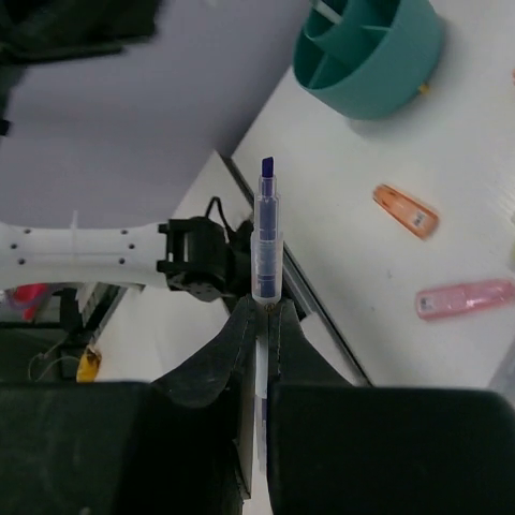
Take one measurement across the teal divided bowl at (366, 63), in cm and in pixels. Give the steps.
Real size ≈ 15.9 cm
Edge pixels: (294, 60), (437, 60)
Apparent size = 437 - 294 = 143 px
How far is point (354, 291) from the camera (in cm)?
46.1
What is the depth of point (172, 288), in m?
0.495
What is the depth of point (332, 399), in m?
0.033
